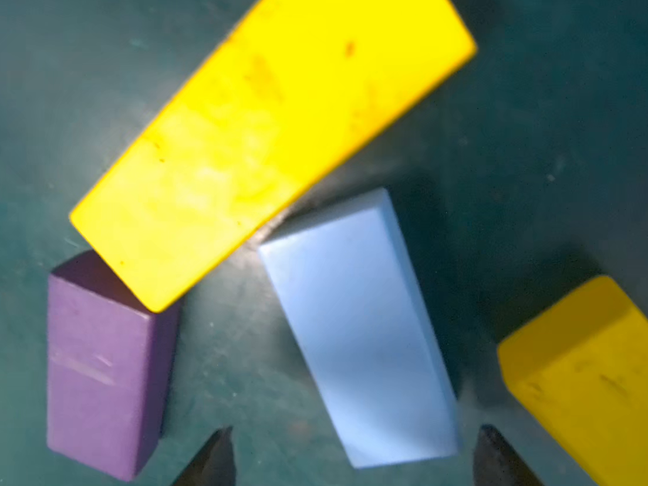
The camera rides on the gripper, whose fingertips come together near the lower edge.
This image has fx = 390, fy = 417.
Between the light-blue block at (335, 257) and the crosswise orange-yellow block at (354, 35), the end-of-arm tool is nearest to the light-blue block.
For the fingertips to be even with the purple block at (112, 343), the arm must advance 0.7 inches.
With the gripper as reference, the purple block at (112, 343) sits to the left.
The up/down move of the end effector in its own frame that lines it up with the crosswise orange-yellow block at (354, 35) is 3.4 inches up.
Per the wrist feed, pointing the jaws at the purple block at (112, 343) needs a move up.
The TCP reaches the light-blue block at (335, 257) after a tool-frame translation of 0.1 inches left, 1.9 inches up and 0.4 inches forward.
